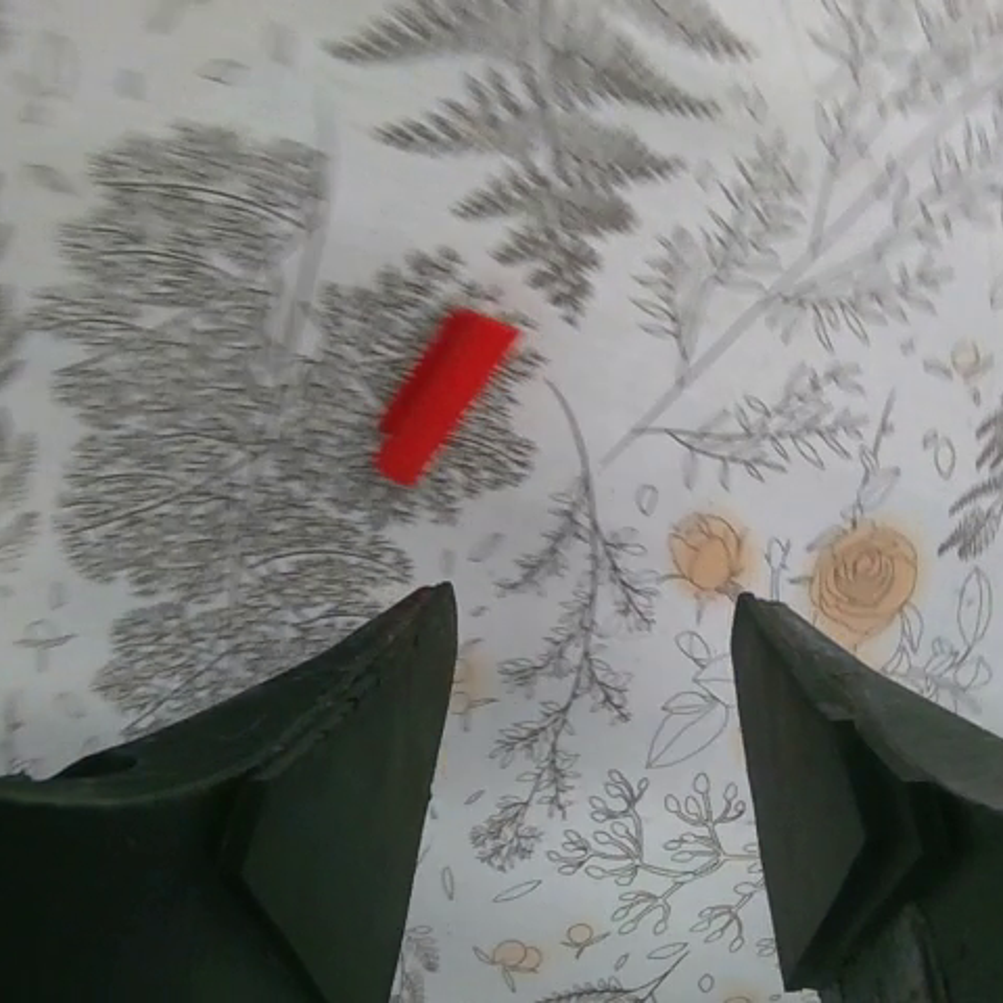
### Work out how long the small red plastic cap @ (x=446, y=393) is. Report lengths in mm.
41 mm or so.

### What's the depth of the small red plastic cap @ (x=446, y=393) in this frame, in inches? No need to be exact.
7 in from the camera.

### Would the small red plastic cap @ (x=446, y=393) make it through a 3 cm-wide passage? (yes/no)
Yes

